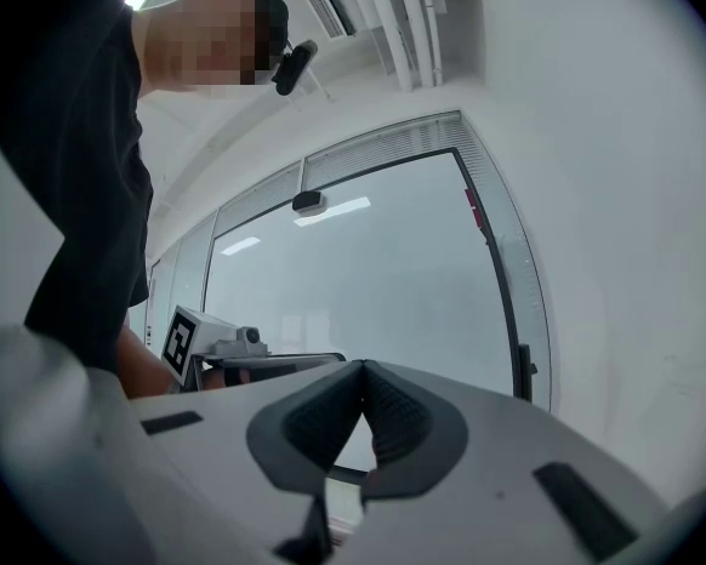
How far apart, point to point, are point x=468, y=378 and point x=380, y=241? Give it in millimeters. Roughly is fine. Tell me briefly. 400 millimetres or so.
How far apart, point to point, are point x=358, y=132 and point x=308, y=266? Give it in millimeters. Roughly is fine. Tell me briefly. 1069 millimetres or so.
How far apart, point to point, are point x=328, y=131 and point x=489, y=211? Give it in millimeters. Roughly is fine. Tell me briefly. 1256 millimetres or so.
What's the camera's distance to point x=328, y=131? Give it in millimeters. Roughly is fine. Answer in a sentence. I'd say 1136 millimetres.
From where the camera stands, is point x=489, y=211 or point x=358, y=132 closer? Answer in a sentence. Point x=489, y=211 is nearer.
